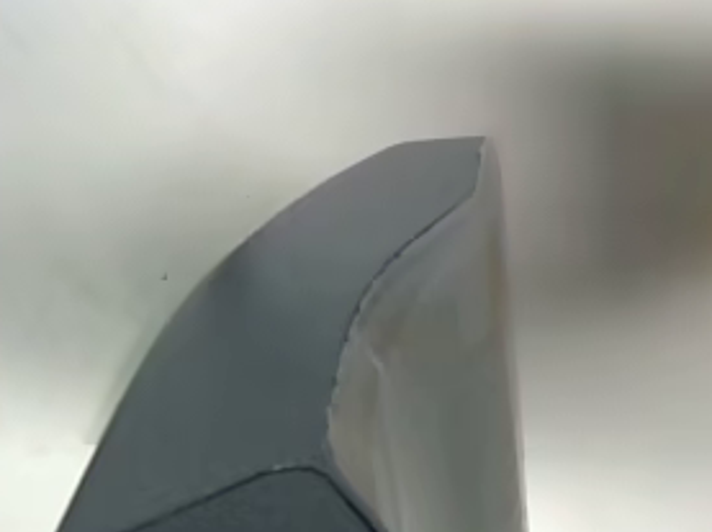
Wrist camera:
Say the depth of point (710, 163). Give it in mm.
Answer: About 267 mm.
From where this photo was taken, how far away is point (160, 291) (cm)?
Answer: About 31.7 cm.
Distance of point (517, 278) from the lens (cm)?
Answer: About 30.0 cm from the camera.
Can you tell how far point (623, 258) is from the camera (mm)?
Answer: I'd say 290 mm.
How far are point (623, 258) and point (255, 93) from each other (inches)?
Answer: I'd say 4.5 in.
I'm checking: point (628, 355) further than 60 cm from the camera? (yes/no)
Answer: No
